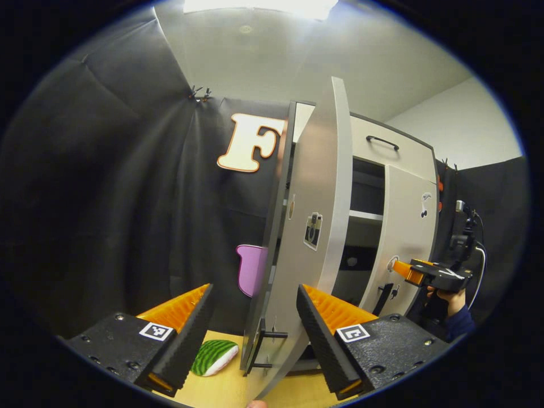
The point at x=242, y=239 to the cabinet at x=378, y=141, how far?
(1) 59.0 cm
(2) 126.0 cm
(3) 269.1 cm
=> (1) 59.0 cm
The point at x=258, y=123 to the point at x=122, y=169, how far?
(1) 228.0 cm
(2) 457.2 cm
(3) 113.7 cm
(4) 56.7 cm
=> (4) 56.7 cm
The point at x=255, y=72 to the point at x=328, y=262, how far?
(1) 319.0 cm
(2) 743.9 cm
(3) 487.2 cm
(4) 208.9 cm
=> (4) 208.9 cm
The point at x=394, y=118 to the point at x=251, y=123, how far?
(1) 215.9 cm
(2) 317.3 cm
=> (1) 215.9 cm
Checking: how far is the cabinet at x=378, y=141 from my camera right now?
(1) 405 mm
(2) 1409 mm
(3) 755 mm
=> (1) 405 mm
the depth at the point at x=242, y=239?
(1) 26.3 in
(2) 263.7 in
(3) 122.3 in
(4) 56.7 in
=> (1) 26.3 in
